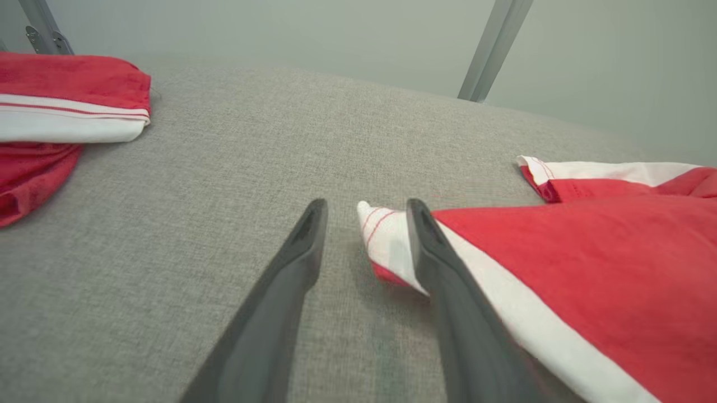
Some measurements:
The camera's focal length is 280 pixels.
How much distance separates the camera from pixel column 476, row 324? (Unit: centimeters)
In camera coordinates, pixel column 476, row 324 has a depth of 6.2 centimeters.
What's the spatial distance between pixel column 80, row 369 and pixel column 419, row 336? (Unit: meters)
Between pixel column 80, row 369 and pixel column 419, row 336, the distance is 0.141 meters.
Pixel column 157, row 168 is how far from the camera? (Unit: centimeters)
Pixel column 157, row 168 is at a depth of 17.4 centimeters.
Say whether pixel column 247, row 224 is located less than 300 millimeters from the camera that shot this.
yep
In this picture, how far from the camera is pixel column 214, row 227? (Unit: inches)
Looking through the camera, pixel column 214, row 227 is about 5.9 inches away.
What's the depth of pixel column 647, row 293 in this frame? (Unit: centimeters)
The camera sees pixel column 647, row 293 at a depth of 11.3 centimeters.
